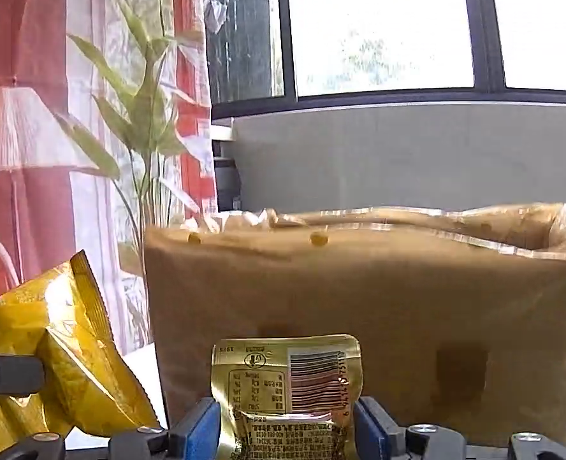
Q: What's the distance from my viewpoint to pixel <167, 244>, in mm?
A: It's about 323mm away.
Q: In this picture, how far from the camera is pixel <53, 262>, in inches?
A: Around 25.7in.
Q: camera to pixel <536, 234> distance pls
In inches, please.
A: Close to 15.0in.
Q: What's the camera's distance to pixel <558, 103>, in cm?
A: Pixel <558, 103> sits about 145.0cm away.
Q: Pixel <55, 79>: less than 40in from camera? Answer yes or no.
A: Yes
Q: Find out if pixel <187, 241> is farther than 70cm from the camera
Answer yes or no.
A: No
